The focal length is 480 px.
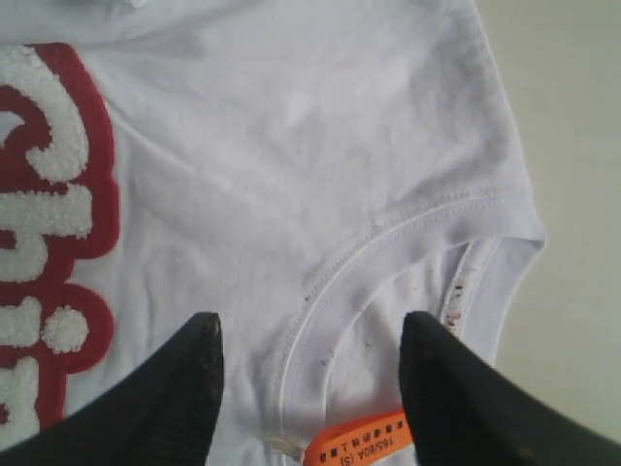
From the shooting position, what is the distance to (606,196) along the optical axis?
0.613 feet

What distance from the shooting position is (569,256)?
0.621ft

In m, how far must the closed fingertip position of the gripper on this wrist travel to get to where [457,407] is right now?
0.04

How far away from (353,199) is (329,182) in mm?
12

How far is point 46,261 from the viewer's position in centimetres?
20.3

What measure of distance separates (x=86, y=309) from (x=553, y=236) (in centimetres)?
19.3

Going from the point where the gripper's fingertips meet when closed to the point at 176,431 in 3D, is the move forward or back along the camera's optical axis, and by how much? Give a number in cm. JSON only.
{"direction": "back", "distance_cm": 3.7}

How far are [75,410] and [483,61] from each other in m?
0.22

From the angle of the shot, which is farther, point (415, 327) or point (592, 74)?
point (592, 74)

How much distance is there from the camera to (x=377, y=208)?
192 millimetres

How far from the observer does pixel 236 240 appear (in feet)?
0.65

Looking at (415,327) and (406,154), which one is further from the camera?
(406,154)

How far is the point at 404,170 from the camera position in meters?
0.19

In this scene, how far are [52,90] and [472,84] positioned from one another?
17.0cm

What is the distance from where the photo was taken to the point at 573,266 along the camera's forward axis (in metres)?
0.19

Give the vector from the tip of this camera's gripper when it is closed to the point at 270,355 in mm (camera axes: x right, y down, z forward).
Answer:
(-18, 25, 78)

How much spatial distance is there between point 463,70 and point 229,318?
13.7 cm

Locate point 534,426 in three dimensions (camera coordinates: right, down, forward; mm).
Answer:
(33, 31, 70)

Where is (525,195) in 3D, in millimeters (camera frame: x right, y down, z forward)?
(83, -7, 185)

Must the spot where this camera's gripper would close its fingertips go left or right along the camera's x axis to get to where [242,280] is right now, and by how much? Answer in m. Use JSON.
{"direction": "left", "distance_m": 0.029}

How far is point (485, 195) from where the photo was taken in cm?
18.7

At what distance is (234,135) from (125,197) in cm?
5.2

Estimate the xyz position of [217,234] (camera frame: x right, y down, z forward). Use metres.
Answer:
(-0.038, 0.008, 0.199)

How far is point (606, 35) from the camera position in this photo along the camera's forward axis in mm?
185
